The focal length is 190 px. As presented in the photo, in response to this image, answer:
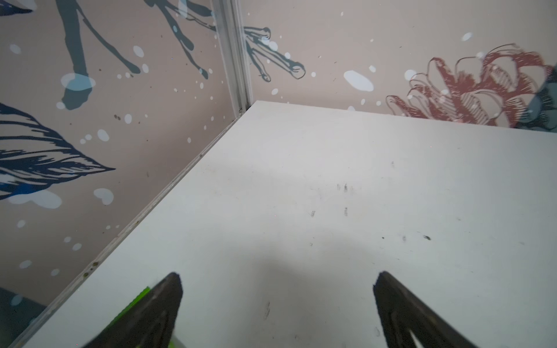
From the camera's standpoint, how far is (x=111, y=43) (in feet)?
0.80

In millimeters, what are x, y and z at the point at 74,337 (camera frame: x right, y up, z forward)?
(-173, -133, 166)

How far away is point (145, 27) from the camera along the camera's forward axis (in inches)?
10.84

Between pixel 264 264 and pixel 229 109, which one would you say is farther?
pixel 229 109

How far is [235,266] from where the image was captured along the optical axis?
0.655 ft

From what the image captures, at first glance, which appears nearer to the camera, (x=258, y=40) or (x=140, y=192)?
(x=140, y=192)

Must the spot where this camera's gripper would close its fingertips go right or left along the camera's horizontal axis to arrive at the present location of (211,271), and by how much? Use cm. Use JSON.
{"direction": "left", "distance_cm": 6.7}

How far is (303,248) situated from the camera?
20.9cm

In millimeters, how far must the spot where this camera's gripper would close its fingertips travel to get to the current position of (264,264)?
112

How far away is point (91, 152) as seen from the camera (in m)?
0.24

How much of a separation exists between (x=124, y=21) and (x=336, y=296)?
0.39 meters

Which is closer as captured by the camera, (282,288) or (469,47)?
(282,288)

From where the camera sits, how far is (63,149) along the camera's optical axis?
219mm

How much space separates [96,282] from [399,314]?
265 mm

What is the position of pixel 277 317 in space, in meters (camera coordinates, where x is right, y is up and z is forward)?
(0.001, -0.118, 0.167)

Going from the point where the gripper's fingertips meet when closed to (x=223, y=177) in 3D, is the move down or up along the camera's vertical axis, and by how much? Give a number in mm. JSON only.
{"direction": "up", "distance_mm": 40}

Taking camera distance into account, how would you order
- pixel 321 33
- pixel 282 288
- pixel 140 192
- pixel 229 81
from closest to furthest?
pixel 282 288
pixel 140 192
pixel 321 33
pixel 229 81

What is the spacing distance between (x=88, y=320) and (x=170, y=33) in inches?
14.05

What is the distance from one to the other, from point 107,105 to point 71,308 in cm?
21.1

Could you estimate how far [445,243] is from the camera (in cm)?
20.3

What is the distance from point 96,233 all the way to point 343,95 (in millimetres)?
485

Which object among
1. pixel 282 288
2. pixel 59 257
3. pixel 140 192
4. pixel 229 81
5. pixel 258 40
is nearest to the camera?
pixel 282 288

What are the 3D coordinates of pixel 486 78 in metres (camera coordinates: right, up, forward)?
(0.360, 0.148, 0.335)

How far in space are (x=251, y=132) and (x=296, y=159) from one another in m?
0.12

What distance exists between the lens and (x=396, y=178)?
0.27 meters

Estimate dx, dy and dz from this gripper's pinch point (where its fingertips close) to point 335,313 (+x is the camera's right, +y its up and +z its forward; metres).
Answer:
(0.050, -0.064, 0.071)

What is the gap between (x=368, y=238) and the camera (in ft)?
0.70
